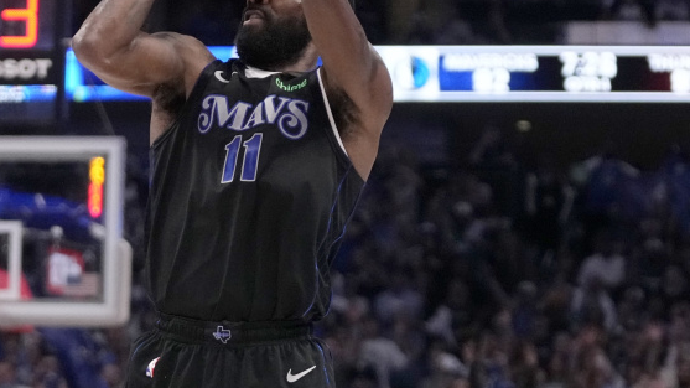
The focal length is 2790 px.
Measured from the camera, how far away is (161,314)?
6.08 m

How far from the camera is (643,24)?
2453 cm

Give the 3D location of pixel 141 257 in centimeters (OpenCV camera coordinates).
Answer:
(-179, 56, 2463)

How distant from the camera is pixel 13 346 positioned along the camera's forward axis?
22.2m

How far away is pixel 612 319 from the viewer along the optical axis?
23057 mm

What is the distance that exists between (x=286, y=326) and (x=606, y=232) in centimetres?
1972

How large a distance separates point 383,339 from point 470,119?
28.2 feet

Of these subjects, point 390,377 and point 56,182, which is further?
point 390,377

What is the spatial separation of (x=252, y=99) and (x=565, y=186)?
845 inches

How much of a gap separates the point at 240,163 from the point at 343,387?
14.7m

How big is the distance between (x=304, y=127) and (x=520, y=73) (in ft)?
57.8

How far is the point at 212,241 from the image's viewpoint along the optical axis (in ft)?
19.2

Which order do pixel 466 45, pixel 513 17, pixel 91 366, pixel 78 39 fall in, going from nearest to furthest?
pixel 78 39 < pixel 91 366 < pixel 466 45 < pixel 513 17

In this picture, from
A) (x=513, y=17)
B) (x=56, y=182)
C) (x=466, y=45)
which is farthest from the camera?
(x=513, y=17)

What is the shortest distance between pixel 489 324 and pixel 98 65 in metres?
17.8

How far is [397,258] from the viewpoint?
81.2 feet

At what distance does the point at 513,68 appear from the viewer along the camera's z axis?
23553 millimetres

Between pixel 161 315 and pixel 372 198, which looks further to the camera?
pixel 372 198

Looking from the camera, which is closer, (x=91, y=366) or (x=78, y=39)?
(x=78, y=39)

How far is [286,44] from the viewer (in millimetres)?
6259

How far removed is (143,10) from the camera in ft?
19.1

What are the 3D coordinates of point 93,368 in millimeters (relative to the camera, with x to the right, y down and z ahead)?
(-1621, 1126, 17980)

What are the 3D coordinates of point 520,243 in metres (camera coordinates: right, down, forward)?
(1.61, 0.45, 25.46)
